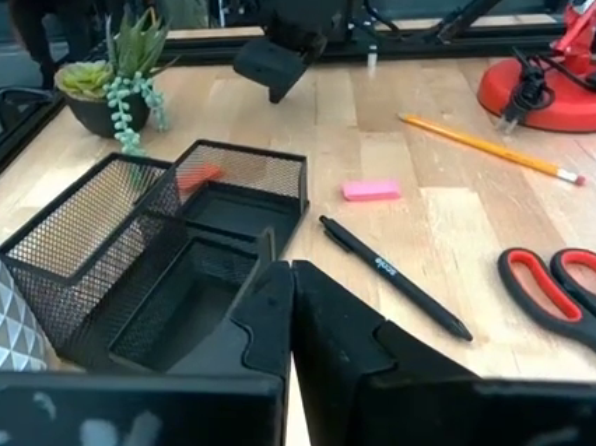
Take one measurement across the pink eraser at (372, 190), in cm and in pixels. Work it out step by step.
Physical span ≈ 4.8 cm
Opposite edges: (343, 190), (399, 190)
Span in pixels = 399 - 343 = 56 px
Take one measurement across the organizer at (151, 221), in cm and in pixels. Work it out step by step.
Physical span ≈ 21.3 cm
Opposite edges: (48, 338), (267, 152)
Span in pixels = sqrt((267 - 48)^2 + (338 - 152)^2) = 287 px
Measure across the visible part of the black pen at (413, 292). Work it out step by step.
Physical span ≈ 14.1 cm
Opposite edges: (319, 219), (472, 339)
Span in pixels = sqrt((472 - 319)^2 + (339 - 219)^2) = 194 px
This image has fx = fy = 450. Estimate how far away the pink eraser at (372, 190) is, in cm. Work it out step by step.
Distance from the camera = focal length * physical span / span in pixels = 450 * 4.8 / 56 = 38.6 cm
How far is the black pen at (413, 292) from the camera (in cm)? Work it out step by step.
Distance from the camera = focal length * physical span / span in pixels = 450 * 14.1 / 194 = 32.7 cm
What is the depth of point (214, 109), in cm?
56.3
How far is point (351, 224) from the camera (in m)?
0.375
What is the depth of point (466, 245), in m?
0.342
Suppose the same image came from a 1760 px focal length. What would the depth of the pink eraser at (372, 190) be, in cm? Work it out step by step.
Distance from the camera = focal length * physical span / span in pixels = 1760 * 4.8 / 56 = 150.9 cm
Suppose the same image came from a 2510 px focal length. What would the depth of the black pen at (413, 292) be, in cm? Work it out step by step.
Distance from the camera = focal length * physical span / span in pixels = 2510 * 14.1 / 194 = 182.4 cm
